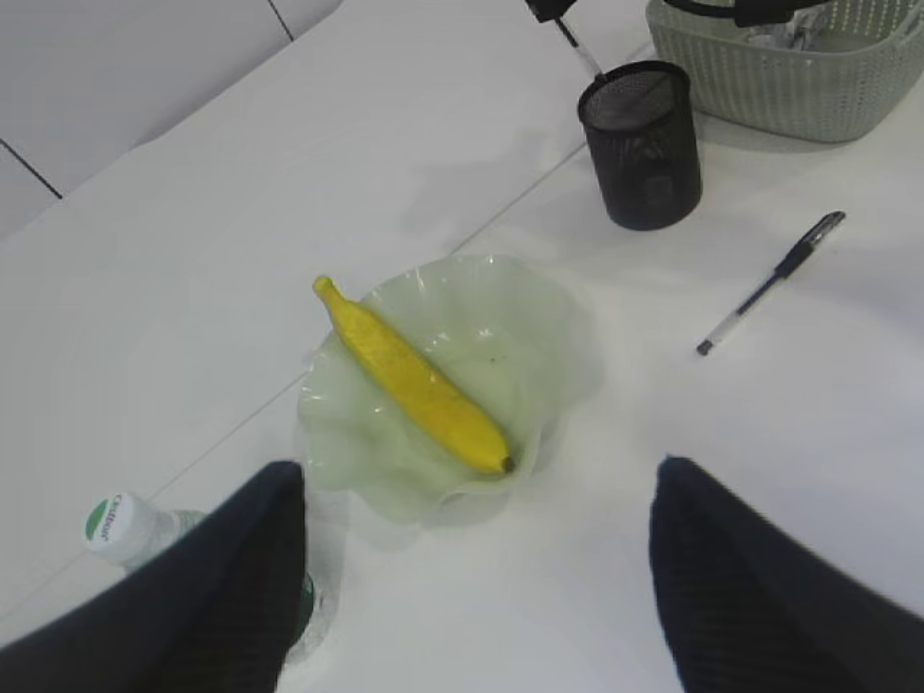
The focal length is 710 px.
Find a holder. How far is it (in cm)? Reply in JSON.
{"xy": [643, 142], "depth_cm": 52.7}
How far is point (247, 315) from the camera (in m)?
0.707
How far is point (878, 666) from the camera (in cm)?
6.3
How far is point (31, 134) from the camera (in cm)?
94.4
